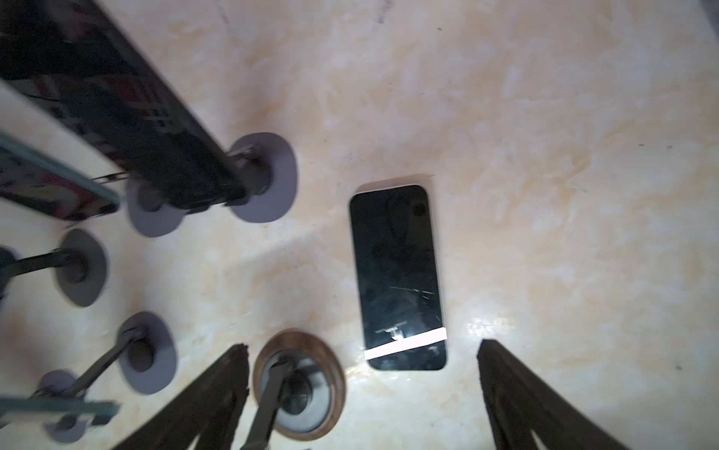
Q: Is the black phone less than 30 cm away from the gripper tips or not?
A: yes
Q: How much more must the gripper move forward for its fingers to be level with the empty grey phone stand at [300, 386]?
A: 7.8 cm
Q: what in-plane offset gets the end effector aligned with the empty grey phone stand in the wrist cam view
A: 5.5 cm to the left, then 13.9 cm down
